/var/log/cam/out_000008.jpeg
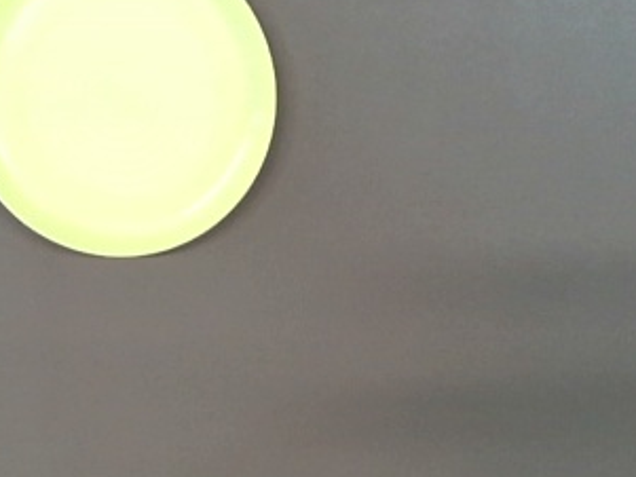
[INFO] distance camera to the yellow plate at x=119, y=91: 0.487 m.
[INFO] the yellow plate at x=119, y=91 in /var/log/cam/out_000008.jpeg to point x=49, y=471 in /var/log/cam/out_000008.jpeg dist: 0.252 m.
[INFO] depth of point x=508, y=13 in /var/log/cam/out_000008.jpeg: 0.514 m.
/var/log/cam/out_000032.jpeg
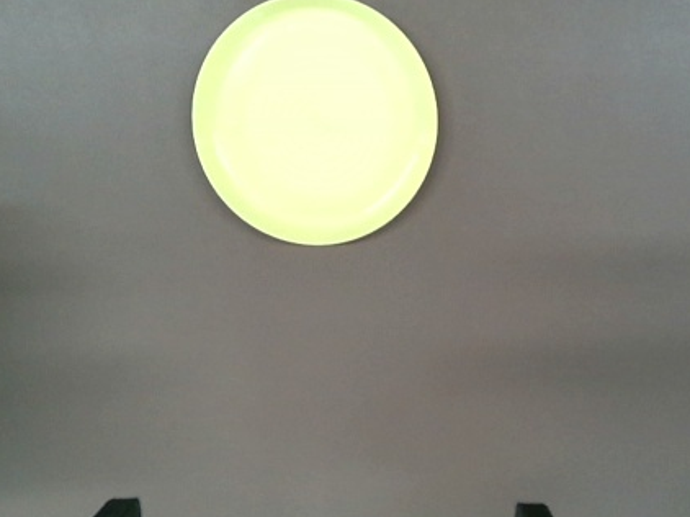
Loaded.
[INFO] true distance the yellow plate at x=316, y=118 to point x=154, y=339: 0.230 m.
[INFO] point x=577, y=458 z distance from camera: 0.536 m.
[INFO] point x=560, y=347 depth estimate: 0.521 m.
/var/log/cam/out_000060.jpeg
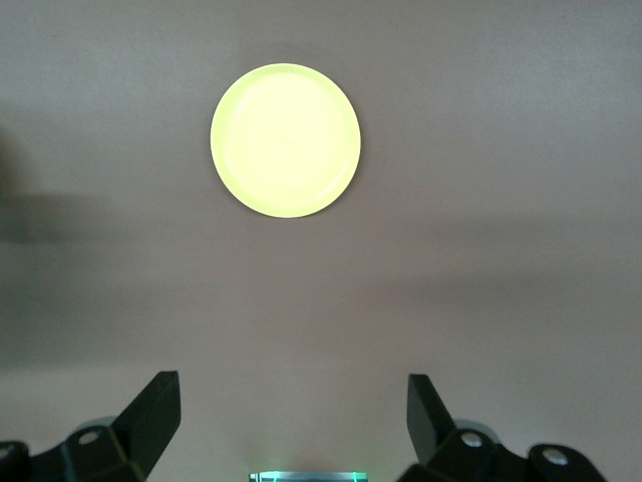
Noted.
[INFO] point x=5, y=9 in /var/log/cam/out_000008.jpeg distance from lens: 0.466 m.
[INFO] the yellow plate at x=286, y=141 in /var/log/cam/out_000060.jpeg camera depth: 0.492 m.
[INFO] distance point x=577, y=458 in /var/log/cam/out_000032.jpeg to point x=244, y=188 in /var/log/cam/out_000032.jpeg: 0.366 m.
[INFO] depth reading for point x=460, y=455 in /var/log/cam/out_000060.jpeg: 0.098 m.
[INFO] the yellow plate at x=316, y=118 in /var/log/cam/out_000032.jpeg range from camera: 0.497 m.
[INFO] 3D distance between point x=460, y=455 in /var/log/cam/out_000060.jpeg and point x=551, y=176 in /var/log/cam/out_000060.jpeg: 0.499 m.
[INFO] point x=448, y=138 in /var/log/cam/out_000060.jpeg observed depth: 0.492 m.
